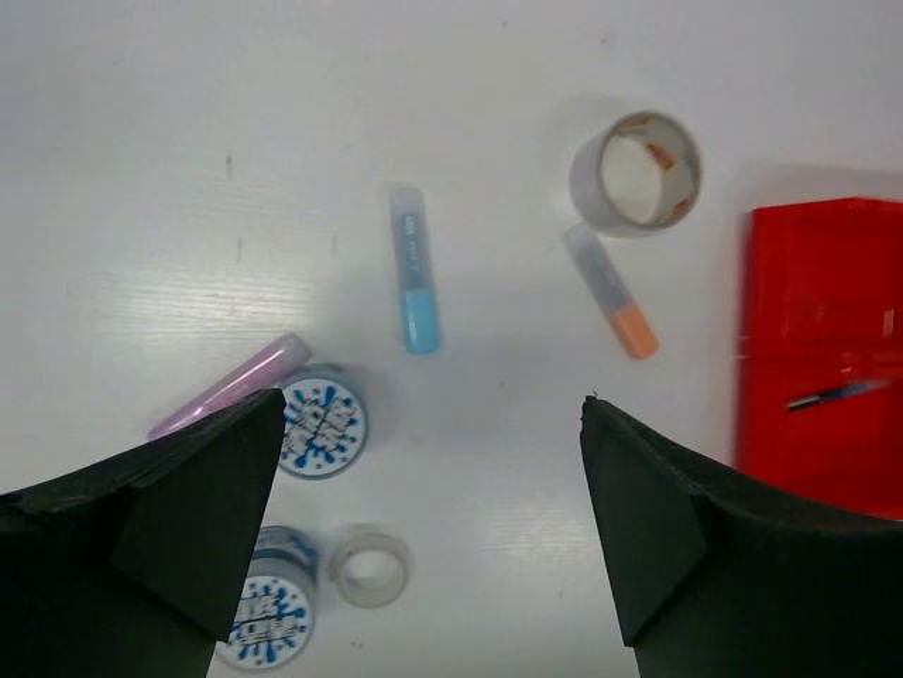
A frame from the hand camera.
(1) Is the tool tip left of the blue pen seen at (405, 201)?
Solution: no
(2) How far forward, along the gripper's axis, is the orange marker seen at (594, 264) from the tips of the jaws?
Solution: 23.4 centimetres
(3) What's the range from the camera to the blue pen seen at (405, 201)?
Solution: 39.5 centimetres
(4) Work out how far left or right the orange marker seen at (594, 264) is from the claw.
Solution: right 11.3 centimetres
